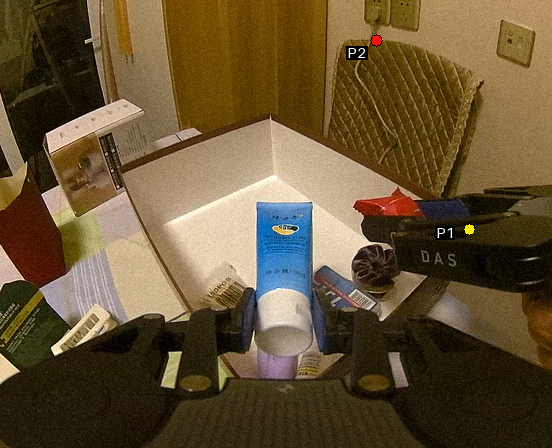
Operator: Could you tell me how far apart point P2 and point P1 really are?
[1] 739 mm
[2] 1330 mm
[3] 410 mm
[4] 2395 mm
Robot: 1
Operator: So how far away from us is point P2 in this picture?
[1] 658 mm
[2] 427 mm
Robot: 1
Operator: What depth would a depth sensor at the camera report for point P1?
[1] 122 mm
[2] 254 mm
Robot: 1
